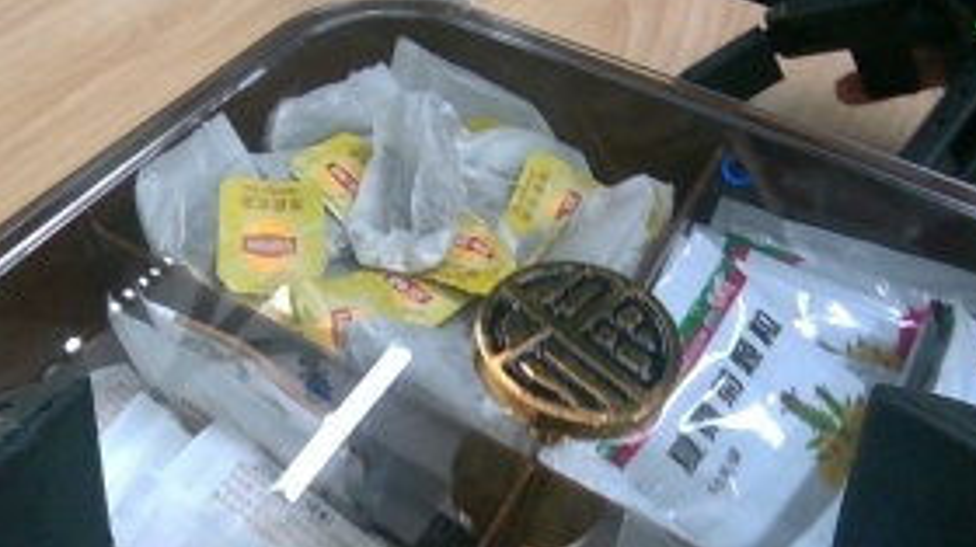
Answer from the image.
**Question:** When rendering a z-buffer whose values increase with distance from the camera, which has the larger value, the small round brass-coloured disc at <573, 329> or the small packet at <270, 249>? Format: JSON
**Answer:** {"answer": "the small packet"}

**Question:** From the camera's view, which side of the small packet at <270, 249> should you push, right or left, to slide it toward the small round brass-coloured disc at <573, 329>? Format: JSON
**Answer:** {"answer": "left"}

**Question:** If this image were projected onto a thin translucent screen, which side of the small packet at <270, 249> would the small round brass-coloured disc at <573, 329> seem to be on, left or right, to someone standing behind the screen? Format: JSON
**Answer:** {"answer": "left"}

